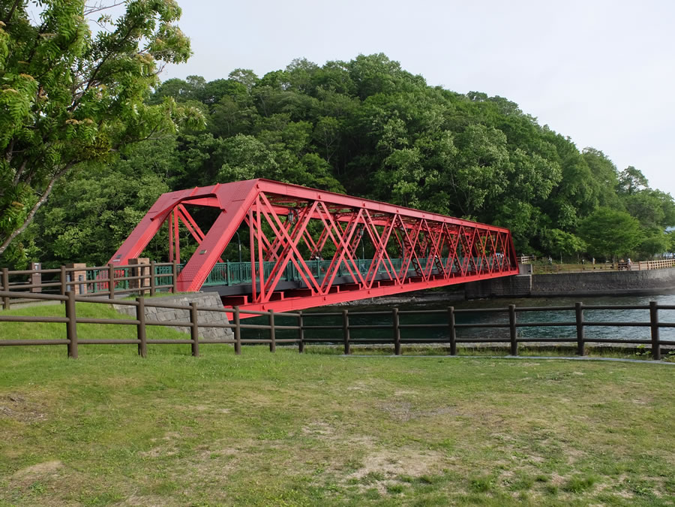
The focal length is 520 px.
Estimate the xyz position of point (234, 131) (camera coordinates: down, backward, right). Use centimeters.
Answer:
(-1504, -6400, -1269)

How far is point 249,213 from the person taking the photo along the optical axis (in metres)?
18.0

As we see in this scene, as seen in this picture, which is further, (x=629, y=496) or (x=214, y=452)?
(x=214, y=452)

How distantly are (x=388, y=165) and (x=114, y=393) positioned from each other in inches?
2261

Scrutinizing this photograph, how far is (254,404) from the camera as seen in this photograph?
7027 millimetres

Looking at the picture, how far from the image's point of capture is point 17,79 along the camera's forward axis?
26.8 ft

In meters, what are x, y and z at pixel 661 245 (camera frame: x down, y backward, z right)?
(-1.11, -70.00, 43.66)

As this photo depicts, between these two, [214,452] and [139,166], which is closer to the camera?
[214,452]

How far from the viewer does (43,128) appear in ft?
30.9

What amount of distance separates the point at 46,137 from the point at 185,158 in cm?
5227

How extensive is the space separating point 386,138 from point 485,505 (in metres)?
58.8

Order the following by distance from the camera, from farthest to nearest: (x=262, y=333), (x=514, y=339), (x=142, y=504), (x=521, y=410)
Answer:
(x=262, y=333), (x=514, y=339), (x=521, y=410), (x=142, y=504)

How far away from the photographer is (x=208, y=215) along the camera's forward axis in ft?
205

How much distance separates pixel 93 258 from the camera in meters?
43.6

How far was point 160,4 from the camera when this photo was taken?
10703mm

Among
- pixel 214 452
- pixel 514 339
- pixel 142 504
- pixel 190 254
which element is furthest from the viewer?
pixel 190 254

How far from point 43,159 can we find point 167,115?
8.73 feet

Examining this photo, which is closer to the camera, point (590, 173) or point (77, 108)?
point (77, 108)

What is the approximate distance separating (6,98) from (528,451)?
327 inches

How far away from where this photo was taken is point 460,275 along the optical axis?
44.1m

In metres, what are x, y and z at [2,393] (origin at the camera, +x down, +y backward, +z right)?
(1.65, -6.14, -3.96)

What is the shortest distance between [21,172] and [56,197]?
40141 millimetres

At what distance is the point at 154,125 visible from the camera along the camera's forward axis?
1119 cm
